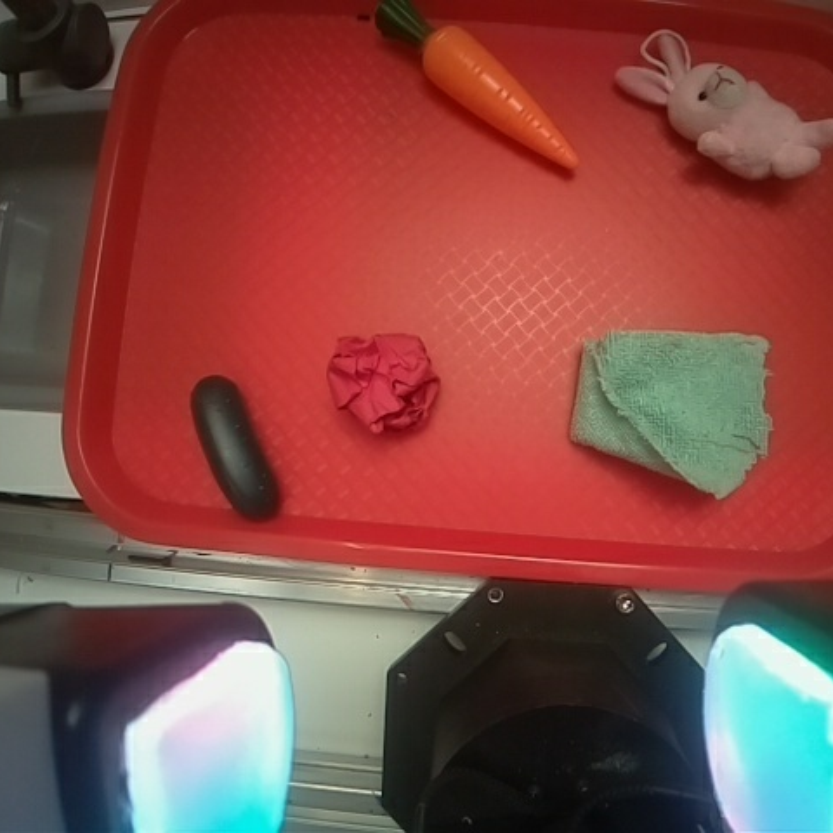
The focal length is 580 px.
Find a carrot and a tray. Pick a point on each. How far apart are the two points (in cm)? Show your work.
Carrot: at (488, 78), depth ≈ 27.6 cm
Tray: at (146, 259), depth ≈ 29.8 cm
Gap in the image plane ≈ 20.1 cm
Depth gap = 29.8 − 27.6 = 2.2 cm
Distance = √(gap in the image plane² + depth gap²) = √(20.1² + 2.2²) = 20.2 cm
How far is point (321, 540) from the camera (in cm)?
28.0
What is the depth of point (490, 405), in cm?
29.0
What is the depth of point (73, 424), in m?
0.286
